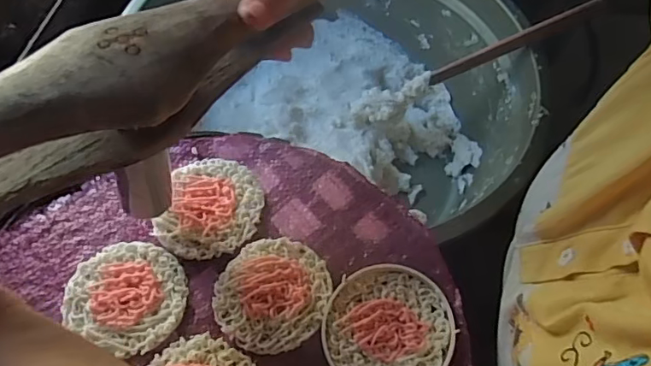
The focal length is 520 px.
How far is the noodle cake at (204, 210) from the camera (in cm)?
38.5
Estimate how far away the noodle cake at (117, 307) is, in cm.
35.3
